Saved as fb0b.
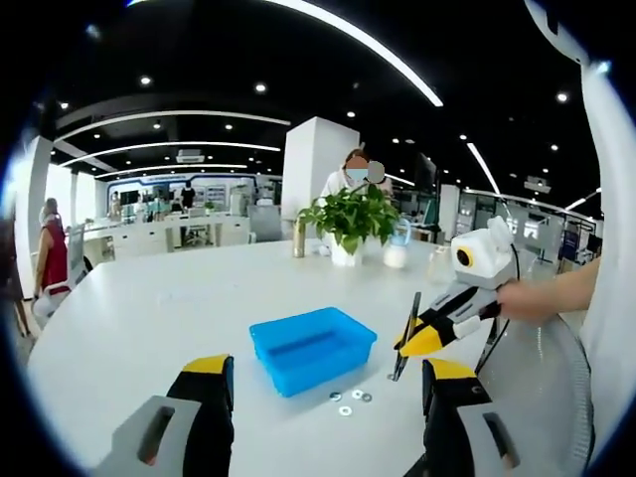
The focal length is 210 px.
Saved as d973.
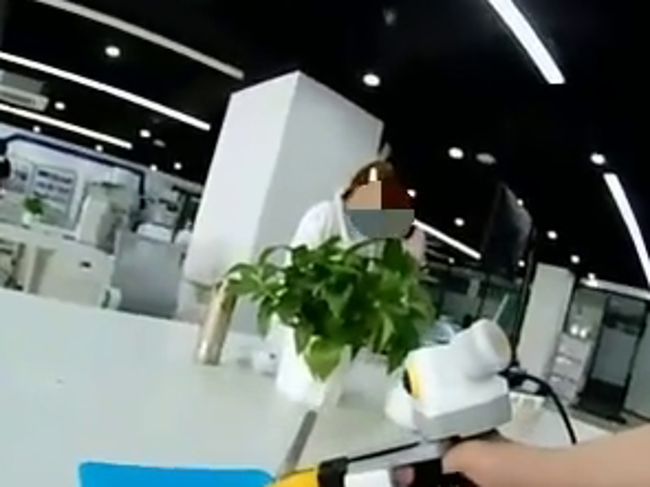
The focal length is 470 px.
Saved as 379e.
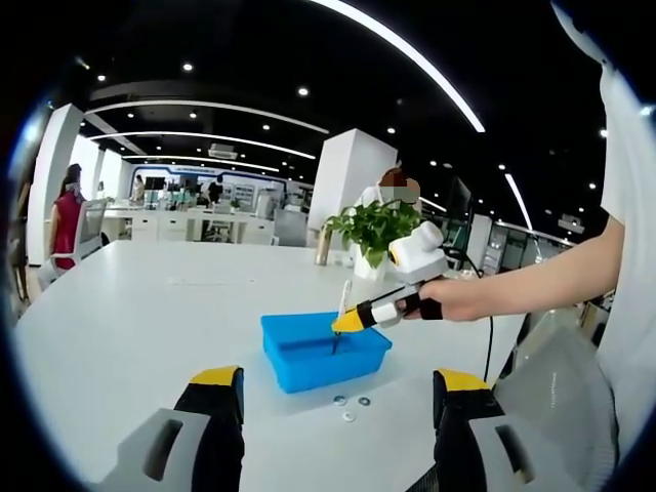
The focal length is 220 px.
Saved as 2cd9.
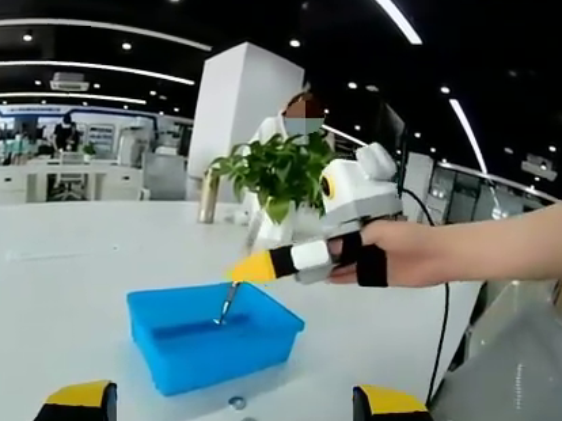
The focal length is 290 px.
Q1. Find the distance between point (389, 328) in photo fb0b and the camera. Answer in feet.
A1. 1.4 feet

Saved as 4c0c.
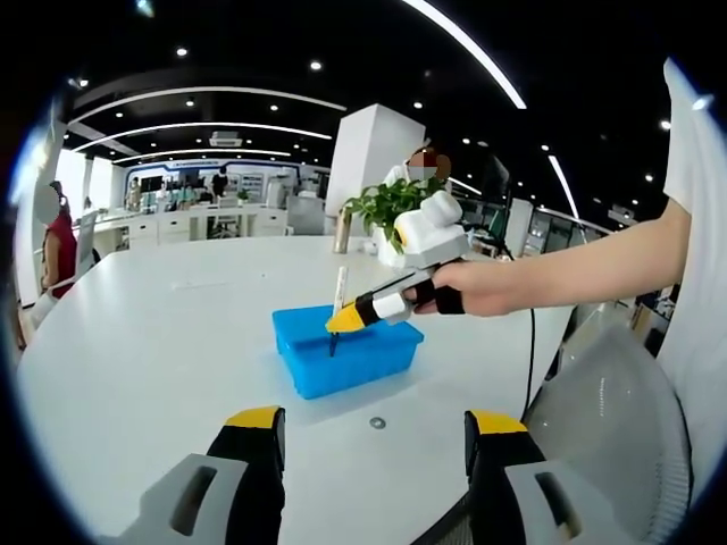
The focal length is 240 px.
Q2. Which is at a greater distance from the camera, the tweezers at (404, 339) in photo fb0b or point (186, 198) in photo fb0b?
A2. Point (186, 198) in photo fb0b

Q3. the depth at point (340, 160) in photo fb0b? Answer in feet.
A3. 10.2 feet

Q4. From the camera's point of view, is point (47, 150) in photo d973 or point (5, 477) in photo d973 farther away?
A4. Point (47, 150) in photo d973

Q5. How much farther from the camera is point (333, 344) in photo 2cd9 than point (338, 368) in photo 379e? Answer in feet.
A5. 0.3 feet

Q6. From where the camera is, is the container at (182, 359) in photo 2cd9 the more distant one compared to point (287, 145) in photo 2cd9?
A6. No

